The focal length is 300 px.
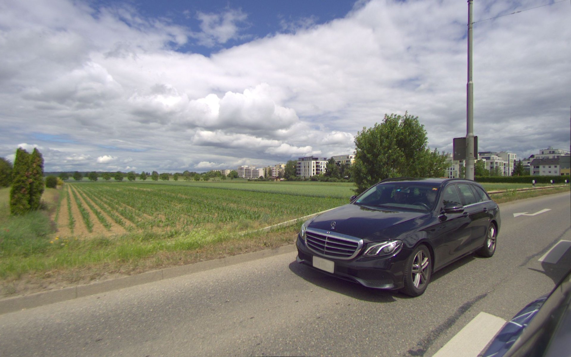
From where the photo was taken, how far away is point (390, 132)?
10.3 metres

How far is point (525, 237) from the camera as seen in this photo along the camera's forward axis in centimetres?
722

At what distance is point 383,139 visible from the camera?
33.1ft

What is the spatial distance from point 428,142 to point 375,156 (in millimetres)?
2558

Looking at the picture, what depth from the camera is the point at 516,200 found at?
16.4m

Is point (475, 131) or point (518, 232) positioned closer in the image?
point (518, 232)

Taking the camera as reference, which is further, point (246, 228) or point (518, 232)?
point (246, 228)

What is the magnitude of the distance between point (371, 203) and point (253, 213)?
49.6 feet

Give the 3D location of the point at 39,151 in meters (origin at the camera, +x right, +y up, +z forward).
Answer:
(-14.82, 1.41, 18.10)

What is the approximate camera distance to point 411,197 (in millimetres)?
5775

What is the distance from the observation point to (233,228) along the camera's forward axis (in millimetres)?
13856

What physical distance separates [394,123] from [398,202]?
532cm

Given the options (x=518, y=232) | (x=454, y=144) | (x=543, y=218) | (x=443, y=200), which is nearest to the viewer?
(x=443, y=200)

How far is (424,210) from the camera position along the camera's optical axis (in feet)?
17.8

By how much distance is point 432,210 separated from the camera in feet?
14.4

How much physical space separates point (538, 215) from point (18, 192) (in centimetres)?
2523

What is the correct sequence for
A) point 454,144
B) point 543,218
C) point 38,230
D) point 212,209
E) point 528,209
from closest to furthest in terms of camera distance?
point 543,218, point 38,230, point 528,209, point 454,144, point 212,209

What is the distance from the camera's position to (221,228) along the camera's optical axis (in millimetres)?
13557

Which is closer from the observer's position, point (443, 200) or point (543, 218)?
point (443, 200)

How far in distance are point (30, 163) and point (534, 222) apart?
80.7 ft

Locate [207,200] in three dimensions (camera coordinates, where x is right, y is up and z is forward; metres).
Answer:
(-7.49, -2.50, 29.64)

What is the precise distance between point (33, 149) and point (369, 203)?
68.0 ft

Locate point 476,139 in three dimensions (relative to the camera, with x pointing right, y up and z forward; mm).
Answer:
(10607, 1884, 16041)
